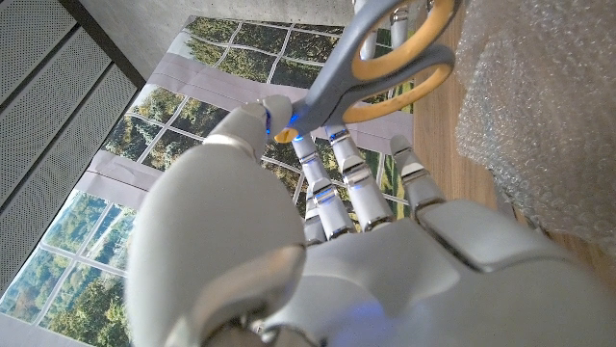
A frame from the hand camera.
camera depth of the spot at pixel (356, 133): 62 centimeters
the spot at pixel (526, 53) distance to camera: 21 centimeters
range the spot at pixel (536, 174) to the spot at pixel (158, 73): 88 centimeters
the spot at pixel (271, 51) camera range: 77 centimeters
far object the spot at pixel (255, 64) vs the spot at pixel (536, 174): The spot at pixel (255, 64)
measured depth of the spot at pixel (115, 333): 41 centimeters
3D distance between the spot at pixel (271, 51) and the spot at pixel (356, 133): 43 centimeters
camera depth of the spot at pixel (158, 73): 67 centimeters
